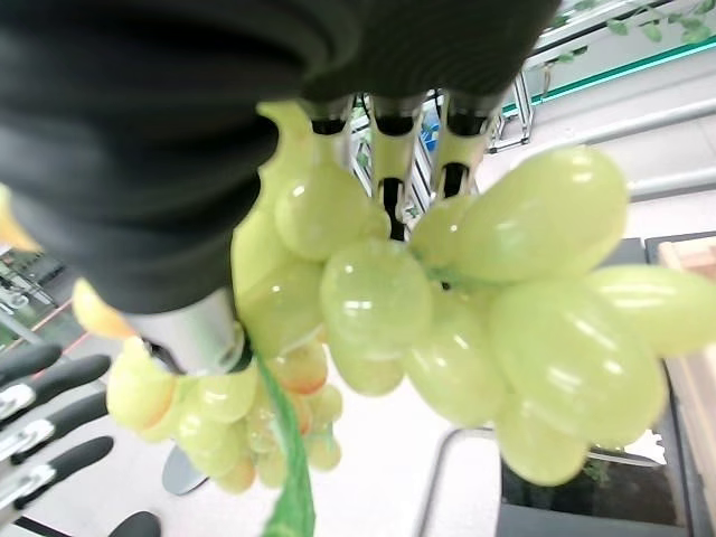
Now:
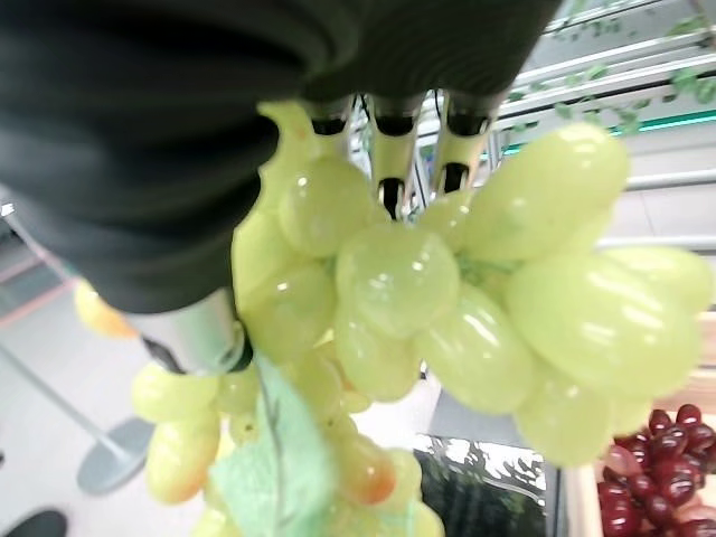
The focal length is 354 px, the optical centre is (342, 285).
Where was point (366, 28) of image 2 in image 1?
on the gripper
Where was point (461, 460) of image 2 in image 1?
hidden
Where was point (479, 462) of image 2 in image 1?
hidden
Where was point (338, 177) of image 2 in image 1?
moved
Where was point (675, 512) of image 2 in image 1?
out of view
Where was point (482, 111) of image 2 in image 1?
on the gripper
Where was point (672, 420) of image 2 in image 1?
out of view
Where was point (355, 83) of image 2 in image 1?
on the gripper
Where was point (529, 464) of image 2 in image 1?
hidden
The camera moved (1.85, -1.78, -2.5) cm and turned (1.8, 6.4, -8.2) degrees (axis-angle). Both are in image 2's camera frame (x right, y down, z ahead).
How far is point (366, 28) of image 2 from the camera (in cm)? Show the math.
In image 1: it moves with the camera, so can't triangulate
Depth ≈ 6.2 cm
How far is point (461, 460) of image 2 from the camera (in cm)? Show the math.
In image 1: hidden, so can't triangulate
Depth ≈ 43.7 cm
